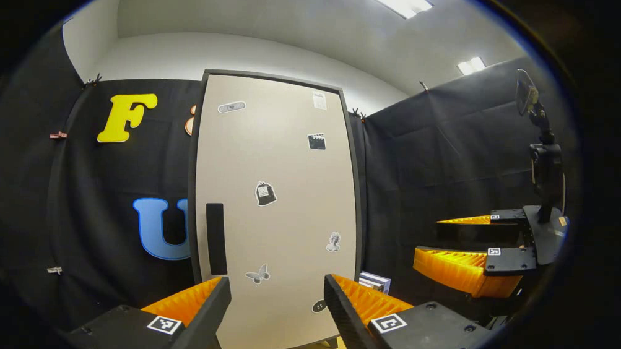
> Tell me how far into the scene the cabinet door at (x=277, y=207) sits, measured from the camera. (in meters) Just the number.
0.389
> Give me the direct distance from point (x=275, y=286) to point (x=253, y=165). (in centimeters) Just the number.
29.2
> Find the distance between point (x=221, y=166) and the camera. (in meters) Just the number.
0.358
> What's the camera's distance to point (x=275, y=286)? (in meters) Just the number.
0.347
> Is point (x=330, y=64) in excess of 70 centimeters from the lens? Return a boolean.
True
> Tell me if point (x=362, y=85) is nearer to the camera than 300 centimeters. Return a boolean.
True
